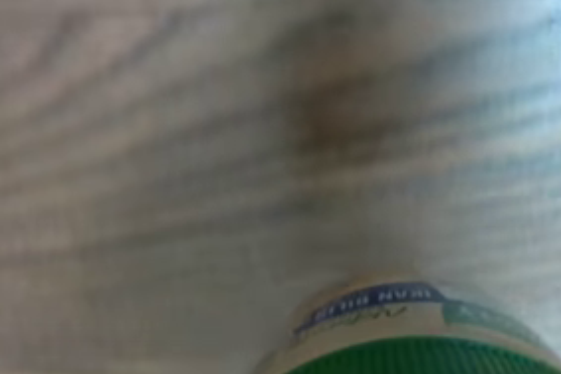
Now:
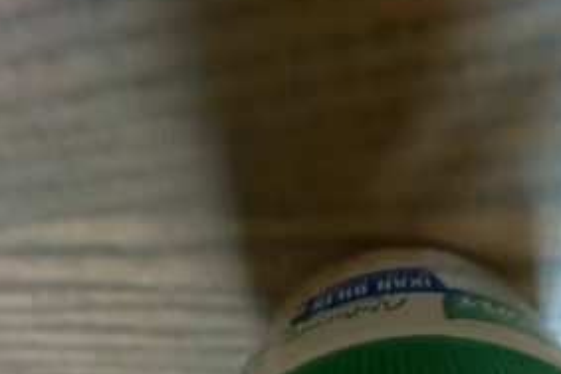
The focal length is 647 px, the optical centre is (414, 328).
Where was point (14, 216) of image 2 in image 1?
[245, 356]
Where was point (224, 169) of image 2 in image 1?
hidden
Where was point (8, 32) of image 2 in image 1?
[274, 262]
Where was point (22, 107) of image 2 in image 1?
[270, 299]
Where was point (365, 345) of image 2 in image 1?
on the gripper
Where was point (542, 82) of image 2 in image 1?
[550, 296]
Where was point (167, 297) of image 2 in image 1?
out of view
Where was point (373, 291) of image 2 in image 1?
on the gripper
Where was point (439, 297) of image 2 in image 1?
on the gripper
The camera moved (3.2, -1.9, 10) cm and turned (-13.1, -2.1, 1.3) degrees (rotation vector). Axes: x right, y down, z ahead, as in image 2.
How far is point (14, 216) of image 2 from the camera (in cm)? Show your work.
Same point in image 1: (245, 356)
Lens distortion: small
With the camera's turn undone = (245, 356) rotated by (13.1, 2.1, -1.3) degrees = (267, 211)
Parallax in x = 267 - 14 = 253 px
Pixels from centre = 267 - 414 = -147 px
Depth = (focal length × move right - pixels from centre × move ahead) / parallax = (647 × 3.2 - (-147) × 10) / 253 = (2070.4 - (-1470)) / 253 = 3540.4 / 253 = 14.0 cm
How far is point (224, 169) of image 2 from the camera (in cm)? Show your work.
Same point in image 1: hidden, so can't triangulate
Estimated depth ≈ 12.9 cm
